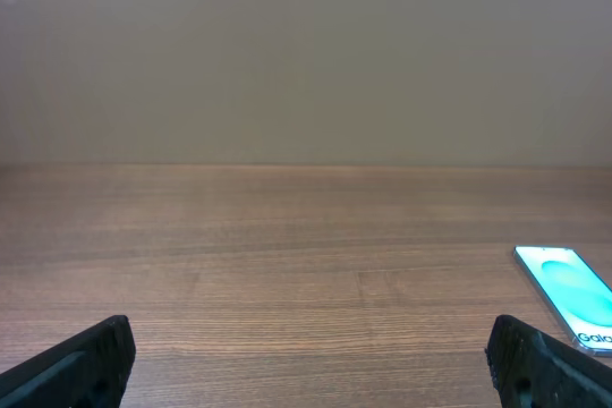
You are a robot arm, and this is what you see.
To reach the phone at (x=606, y=330), the hand has to go right.
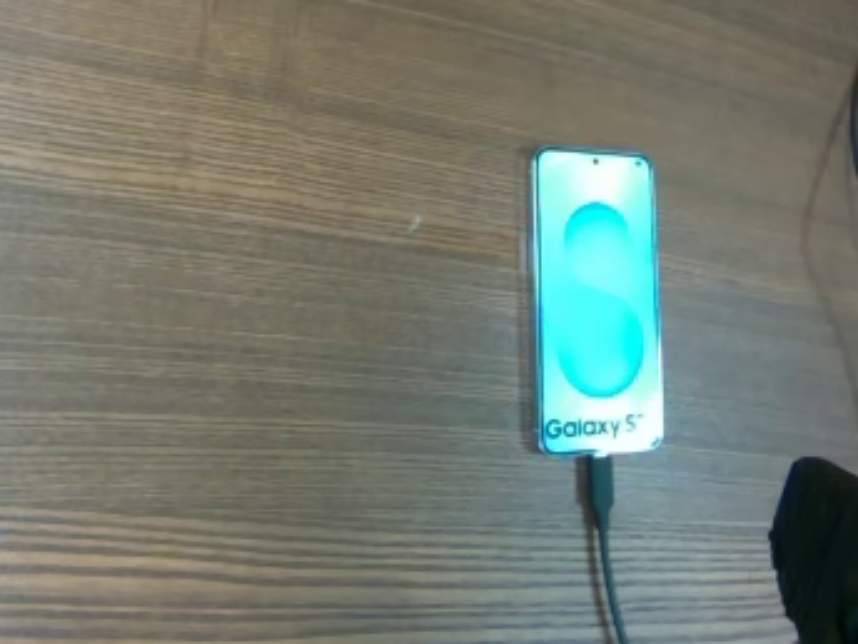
To reach the phone at (x=597, y=278), the hand has to go right.
